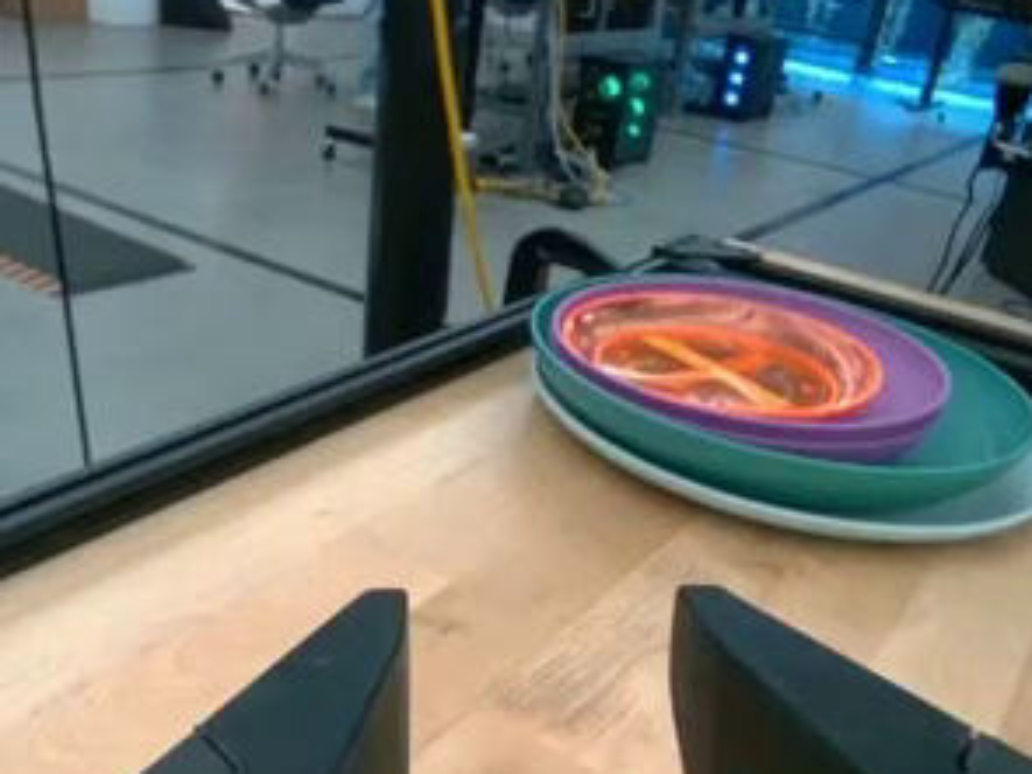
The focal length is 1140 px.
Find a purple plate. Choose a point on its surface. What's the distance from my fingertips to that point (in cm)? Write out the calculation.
Where the fingertips would meet: at (534, 655), depth ≈ 11.0 cm
Purple plate: at (858, 439), depth ≈ 49.2 cm
Forward = object depth − fingertip depth = 49.2 − 11.0 = 38.2 cm
Right of the fingertips ≈ 17.7 cm
Down from the fingertips ≈ -2.6 cm
Total distance = √(forward² + right² + down²) = √(38.2² + 17.7² + (-2.6)²) = 42.2 cm
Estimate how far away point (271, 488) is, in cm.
48.5
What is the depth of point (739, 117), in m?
5.58
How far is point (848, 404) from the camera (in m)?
0.52
